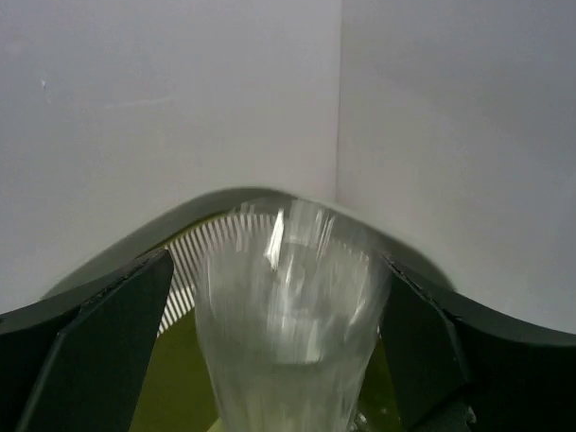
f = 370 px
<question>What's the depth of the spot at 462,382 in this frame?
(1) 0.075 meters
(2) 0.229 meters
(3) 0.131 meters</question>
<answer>(1)</answer>
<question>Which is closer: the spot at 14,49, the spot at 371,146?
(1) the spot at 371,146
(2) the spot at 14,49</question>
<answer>(2)</answer>
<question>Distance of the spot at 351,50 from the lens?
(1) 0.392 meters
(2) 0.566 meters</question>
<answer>(2)</answer>
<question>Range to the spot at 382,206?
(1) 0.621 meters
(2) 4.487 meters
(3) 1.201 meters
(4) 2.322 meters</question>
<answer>(1)</answer>
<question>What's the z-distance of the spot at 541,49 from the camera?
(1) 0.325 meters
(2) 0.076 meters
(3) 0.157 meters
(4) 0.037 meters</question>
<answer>(1)</answer>
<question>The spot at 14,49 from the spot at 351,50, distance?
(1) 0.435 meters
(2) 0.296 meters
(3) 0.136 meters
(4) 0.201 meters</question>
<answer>(1)</answer>
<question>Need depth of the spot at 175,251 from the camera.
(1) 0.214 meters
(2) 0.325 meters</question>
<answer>(2)</answer>
